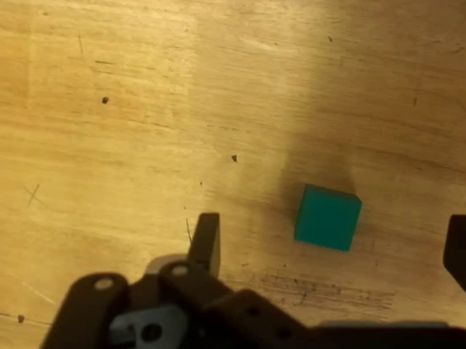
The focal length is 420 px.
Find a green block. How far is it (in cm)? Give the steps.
Position in the image: (329, 211)
Edges: (299, 211), (356, 225)
Span in the image = sqrt((356 - 299)^2 + (225 - 211)^2) = 59 px
Real span ≈ 3.5 cm
Distance = focal length * real span / span in the image = 420 * 3.5 / 59 = 24.9 cm
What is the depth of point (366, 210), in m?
0.28
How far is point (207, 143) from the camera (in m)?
0.28
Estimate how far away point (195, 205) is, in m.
0.28
